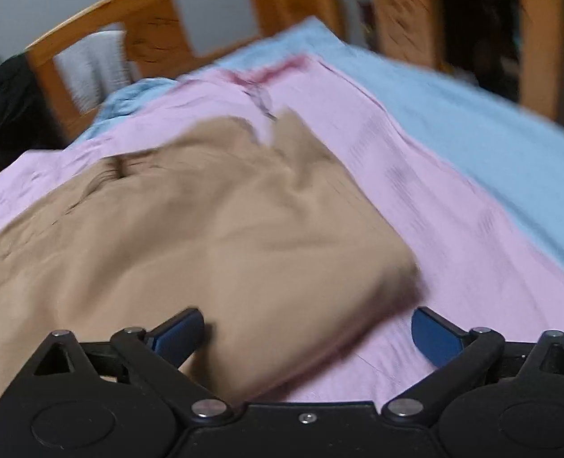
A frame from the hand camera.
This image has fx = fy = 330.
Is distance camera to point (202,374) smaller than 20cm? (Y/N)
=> Y
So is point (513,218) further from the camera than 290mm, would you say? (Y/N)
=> N
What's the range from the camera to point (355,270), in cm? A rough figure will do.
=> 15cm, roughly.
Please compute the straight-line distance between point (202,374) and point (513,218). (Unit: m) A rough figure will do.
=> ~0.20m
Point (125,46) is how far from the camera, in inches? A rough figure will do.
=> Around 20in.
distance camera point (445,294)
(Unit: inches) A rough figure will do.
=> Somewhere near 6in.
